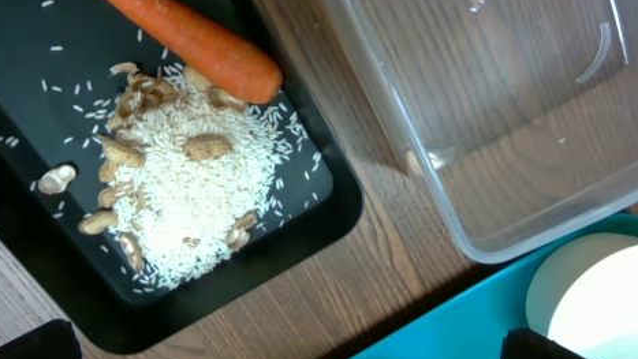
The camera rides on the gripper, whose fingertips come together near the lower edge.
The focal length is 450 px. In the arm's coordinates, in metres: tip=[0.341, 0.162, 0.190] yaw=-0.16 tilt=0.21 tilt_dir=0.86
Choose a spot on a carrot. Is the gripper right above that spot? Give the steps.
Carrot: pixel (174, 23)
Where the gripper would land: (256, 158)
Error right in the image ≈ -0.043 m
Error up in the image ≈ 0.078 m
Image right, in the arm's axes = (cos(yaw), sin(yaw)) = (cos(-0.16), sin(-0.16)) = (0.987, -0.159)
Image up, in the arm's axes = (-sin(yaw), cos(yaw)) = (0.159, 0.987)
Move = error right · image right + error up · image up = -0.043 · (0.987, -0.159) + 0.078 · (0.159, 0.987) = (-0.030, 0.084) m
Target = tip + move = (0.341, 0.162) + (-0.030, 0.084) = (0.311, 0.246) m
Distance to move = √((-0.030)² + 0.084²) = 0.089 m
Lined up (within 0.02 m)? 0.089 ≥ 0.02, so no
